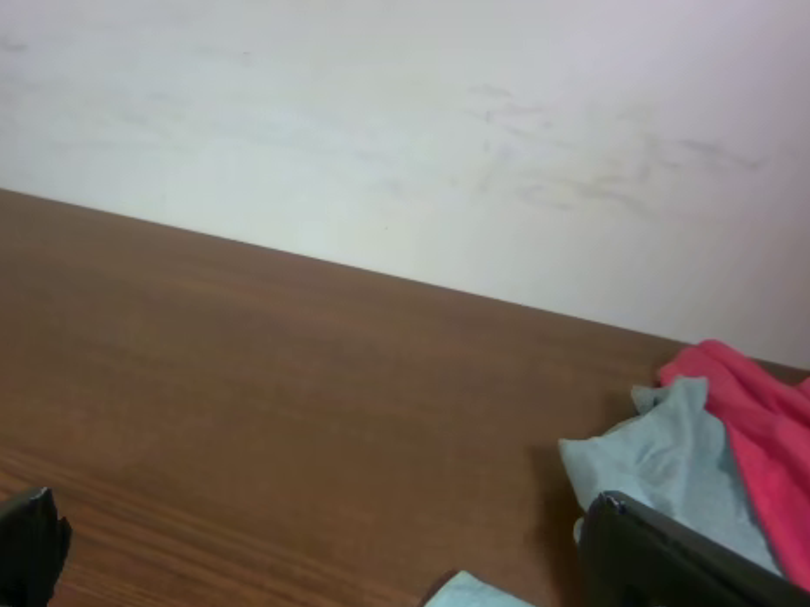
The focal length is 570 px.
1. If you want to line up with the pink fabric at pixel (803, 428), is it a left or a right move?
right
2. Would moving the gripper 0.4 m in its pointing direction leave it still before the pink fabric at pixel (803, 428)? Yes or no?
no
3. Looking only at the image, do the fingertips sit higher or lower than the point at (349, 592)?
higher
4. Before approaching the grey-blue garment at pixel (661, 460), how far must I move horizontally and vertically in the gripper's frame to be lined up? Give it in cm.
21.5 cm right and 16.3 cm down
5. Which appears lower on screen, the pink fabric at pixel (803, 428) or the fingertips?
the fingertips
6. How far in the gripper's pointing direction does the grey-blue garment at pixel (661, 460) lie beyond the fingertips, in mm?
215 mm
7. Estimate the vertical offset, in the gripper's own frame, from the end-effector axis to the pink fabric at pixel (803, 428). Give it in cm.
16.0 cm down
